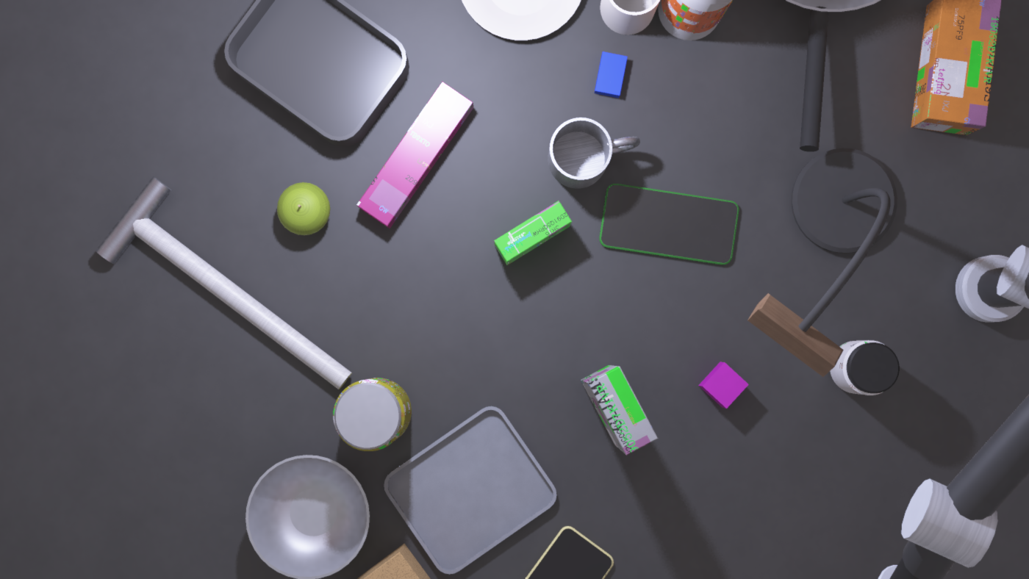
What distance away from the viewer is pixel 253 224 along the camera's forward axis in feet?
5.82

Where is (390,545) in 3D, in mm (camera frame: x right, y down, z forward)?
(-146, 302, 1759)

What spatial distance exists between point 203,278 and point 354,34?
1.122 ft

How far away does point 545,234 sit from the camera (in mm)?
1703

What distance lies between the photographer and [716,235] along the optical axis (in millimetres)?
1766

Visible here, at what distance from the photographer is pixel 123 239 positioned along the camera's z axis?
5.736 ft

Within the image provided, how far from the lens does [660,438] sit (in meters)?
1.76

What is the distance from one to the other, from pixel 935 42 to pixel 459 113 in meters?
0.56

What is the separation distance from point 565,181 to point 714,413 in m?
0.33

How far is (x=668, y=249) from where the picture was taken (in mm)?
1766

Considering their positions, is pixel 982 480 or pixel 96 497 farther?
pixel 96 497

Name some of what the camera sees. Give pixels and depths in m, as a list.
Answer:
- jar (372, 414): 1.627 m

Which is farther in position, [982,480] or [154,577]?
[154,577]

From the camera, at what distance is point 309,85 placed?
1.78 meters

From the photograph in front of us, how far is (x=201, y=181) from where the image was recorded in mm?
1776

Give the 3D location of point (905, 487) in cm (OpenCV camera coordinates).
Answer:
(46.2, 23.4, 176.3)

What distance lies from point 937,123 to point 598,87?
39.6 cm
